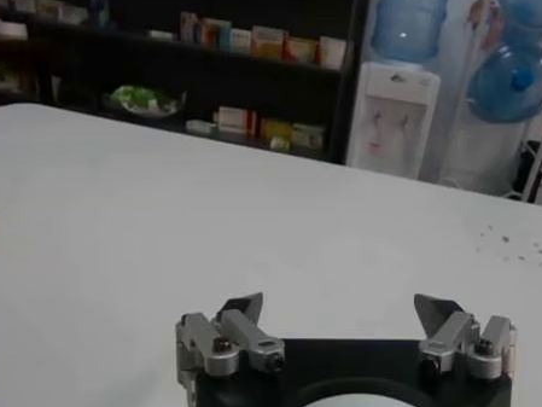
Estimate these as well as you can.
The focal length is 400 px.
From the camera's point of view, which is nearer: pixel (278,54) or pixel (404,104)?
pixel (404,104)
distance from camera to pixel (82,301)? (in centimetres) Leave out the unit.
32.7
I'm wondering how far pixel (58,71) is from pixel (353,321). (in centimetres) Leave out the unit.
237.0
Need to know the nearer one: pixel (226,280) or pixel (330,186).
pixel (226,280)
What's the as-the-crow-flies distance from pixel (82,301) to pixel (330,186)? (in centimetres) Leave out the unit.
35.5
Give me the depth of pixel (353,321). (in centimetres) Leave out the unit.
32.0
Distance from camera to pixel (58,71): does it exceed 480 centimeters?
nope
